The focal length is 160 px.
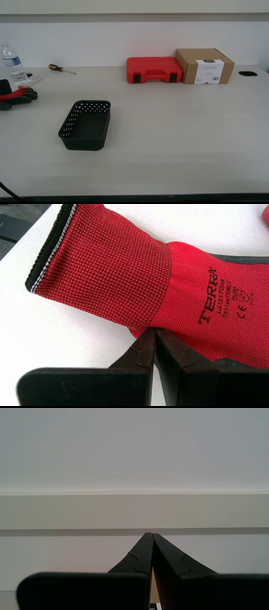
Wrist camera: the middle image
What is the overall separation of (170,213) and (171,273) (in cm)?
8.3

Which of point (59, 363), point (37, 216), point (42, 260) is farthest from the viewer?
point (37, 216)

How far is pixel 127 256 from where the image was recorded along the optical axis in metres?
0.107

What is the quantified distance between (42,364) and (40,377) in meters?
0.120

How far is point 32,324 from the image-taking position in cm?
14.0

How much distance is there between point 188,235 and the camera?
0.502 feet

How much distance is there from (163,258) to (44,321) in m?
0.112

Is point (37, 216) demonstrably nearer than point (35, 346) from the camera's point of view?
No

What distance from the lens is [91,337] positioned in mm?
138

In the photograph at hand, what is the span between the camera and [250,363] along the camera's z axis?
0.125m

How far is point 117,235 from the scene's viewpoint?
0.358ft

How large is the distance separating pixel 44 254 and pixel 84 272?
0.023 m

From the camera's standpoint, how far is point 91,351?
0.445ft

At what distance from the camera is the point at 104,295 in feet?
0.338

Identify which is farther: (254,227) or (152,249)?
(254,227)

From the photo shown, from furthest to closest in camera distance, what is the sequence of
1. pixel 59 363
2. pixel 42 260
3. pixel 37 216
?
pixel 37 216 → pixel 59 363 → pixel 42 260

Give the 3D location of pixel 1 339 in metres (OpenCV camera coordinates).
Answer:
(-0.117, 0.029, 0.139)

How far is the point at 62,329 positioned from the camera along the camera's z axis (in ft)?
0.456

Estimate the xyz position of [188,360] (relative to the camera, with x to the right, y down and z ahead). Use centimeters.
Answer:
(1.9, 2.1, 6.3)

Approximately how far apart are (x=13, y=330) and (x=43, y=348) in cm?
3.3

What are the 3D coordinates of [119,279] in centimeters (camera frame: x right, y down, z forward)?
(-1.2, -1.6, 10.2)

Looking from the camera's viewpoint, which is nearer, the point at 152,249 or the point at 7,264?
the point at 152,249

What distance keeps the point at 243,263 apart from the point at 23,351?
0.203 metres
